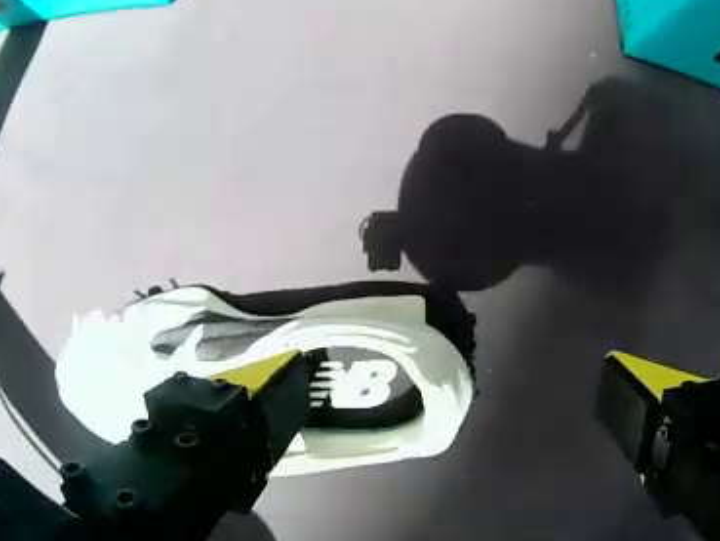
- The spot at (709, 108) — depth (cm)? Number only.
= 26.5
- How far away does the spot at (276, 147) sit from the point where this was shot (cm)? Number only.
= 28.2
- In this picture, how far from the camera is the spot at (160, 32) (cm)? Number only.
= 28.6
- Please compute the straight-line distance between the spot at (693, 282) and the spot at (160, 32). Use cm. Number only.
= 51.4
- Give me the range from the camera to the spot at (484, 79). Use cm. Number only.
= 27.5
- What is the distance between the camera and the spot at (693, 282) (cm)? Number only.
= 26.8
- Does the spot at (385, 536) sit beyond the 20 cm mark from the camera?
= yep
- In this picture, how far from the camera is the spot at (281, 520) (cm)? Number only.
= 28.4
